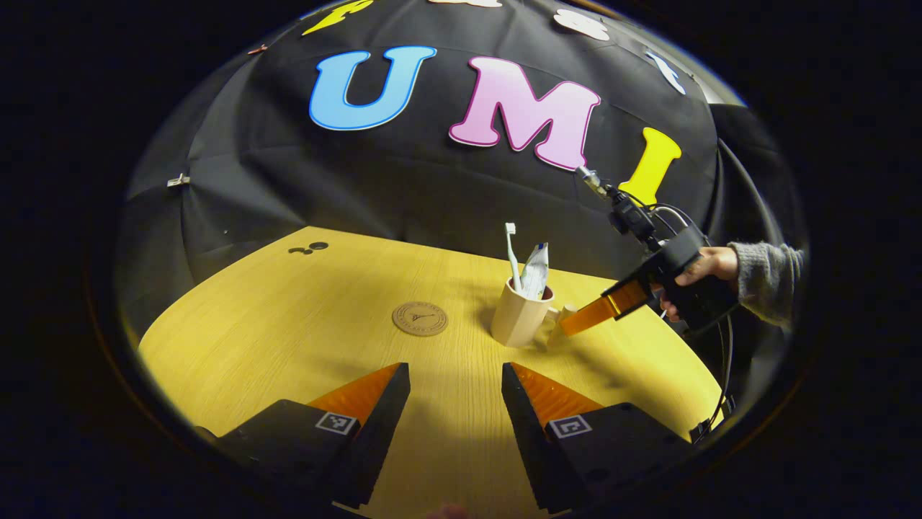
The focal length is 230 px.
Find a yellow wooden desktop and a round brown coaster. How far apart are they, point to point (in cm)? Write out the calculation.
Yellow wooden desktop: at (288, 339), depth ≈ 23.3 cm
Round brown coaster: at (420, 318), depth ≈ 35.4 cm
Difference across the image ≈ 17.1 cm
Depth difference = 35.4 - 23.3 = 12.1 cm
Total distance = sqrt(difference across the image^2 + depth difference^2) = sqrt(17.1^2 + 12.1^2) = 20.9 cm
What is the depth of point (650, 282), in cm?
18.4
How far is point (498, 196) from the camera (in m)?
0.563
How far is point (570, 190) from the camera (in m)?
0.542
